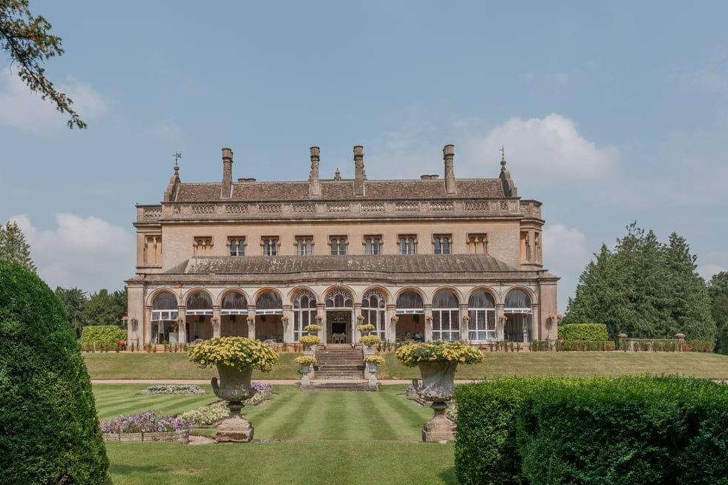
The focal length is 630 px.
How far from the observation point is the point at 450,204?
4949 centimetres

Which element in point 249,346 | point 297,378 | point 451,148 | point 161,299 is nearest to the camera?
point 249,346

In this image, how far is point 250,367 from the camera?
14.6 meters

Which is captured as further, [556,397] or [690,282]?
[690,282]

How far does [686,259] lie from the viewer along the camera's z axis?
59255 mm

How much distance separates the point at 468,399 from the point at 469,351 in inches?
234

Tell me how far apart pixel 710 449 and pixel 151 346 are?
37541mm

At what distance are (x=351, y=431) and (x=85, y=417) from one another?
8.74m

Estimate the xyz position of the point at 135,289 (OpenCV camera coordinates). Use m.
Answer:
(-15.94, 3.28, 43.59)

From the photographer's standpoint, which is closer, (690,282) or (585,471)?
(585,471)

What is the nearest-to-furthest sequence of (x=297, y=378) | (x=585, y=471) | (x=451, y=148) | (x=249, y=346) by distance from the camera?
1. (x=585, y=471)
2. (x=249, y=346)
3. (x=297, y=378)
4. (x=451, y=148)

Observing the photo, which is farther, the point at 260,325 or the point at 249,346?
the point at 260,325

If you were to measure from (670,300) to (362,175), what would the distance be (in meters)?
28.5

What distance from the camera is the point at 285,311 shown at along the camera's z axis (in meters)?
42.5

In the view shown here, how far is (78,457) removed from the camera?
824 centimetres

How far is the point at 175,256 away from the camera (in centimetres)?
4953

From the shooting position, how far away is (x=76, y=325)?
244 ft

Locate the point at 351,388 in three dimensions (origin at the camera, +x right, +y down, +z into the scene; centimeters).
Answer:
(-58, 670, 2880)

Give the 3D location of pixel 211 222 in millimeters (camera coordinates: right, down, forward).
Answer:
(-12019, -1617, 49417)

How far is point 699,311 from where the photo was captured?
54912mm

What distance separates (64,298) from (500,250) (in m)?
54.9

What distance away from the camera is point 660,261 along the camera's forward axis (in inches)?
2207

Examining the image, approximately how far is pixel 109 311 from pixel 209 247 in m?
22.8
